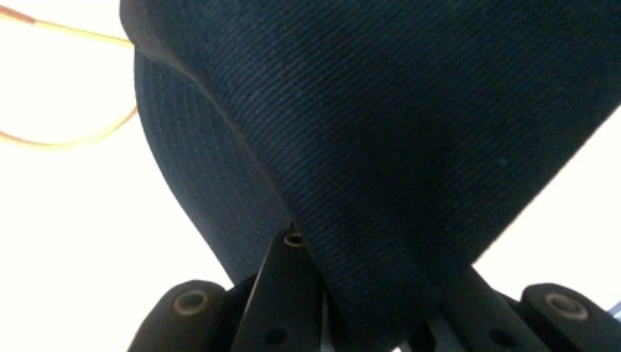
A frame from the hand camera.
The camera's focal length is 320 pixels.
[request] If you stretched a string from the spot at (153, 217) straight to the spot at (51, 185), how long would it be in inches? Number only.
[reply] 2.9
[request] Give me the depth of the spot at (148, 307). (Unit: inches) Number only.
[reply] 9.2
[request] Find the depth of the spot at (24, 244). (Unit: inches) Number only.
[reply] 8.9
[request] What is the distance between the camera and the spot at (94, 319) in inches? Number only.
[reply] 9.2
[request] What is the depth value of the spot at (153, 217) in inches? Number only.
[reply] 8.7
[request] How far away from the viewer does the spot at (38, 244) sit in inches? Number only.
[reply] 8.9
[request] For this image, determine the depth of the spot at (78, 162). (Unit: inches) Number only.
[reply] 8.5
